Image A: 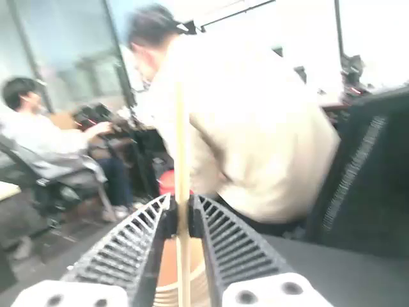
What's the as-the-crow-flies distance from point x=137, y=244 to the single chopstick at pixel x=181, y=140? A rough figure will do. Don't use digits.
fifty-five millimetres

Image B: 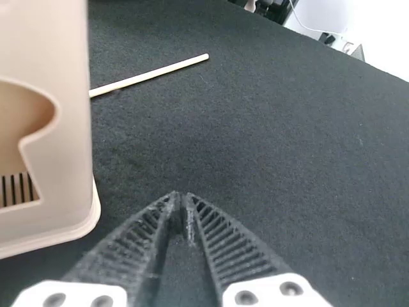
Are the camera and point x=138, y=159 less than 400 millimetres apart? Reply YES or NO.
YES

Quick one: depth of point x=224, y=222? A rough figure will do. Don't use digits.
one hundred six millimetres

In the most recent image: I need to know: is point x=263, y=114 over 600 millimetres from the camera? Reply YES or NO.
NO

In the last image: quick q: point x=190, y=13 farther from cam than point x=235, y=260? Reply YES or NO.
YES

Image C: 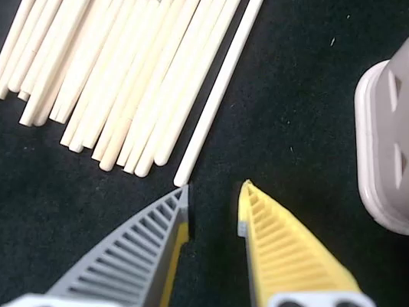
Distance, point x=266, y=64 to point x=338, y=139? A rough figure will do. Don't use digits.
forty-six millimetres

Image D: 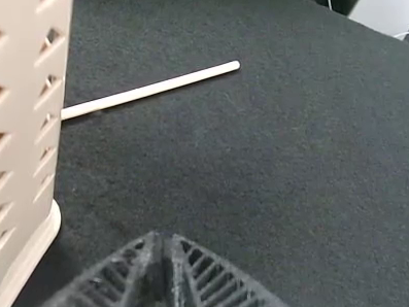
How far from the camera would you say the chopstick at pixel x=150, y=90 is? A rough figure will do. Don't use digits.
two hundred eighty-one millimetres

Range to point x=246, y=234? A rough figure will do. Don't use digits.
two hundred thirty-four millimetres

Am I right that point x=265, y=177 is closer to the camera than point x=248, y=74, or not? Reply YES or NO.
YES

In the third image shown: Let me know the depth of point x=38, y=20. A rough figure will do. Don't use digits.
one hundred sixty-four millimetres

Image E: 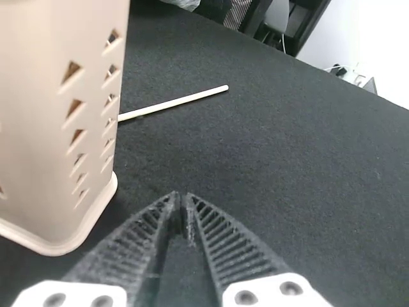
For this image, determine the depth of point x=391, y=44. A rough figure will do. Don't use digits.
one thousand one hundred eighty-six millimetres

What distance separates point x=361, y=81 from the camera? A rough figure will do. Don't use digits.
one thousand three hundred seventeen millimetres

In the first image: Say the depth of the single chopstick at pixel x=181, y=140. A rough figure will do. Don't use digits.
one hundred thirty-six millimetres

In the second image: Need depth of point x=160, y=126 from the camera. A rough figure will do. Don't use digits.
two hundred thirty-seven millimetres

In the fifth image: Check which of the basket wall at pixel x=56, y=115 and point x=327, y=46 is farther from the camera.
point x=327, y=46

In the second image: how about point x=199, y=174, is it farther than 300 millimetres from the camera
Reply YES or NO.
NO

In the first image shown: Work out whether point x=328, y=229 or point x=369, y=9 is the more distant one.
point x=369, y=9

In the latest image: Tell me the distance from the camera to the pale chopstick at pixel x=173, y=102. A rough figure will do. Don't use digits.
two hundred eighty-one millimetres

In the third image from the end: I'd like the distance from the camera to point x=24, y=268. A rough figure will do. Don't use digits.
one hundred forty-nine millimetres

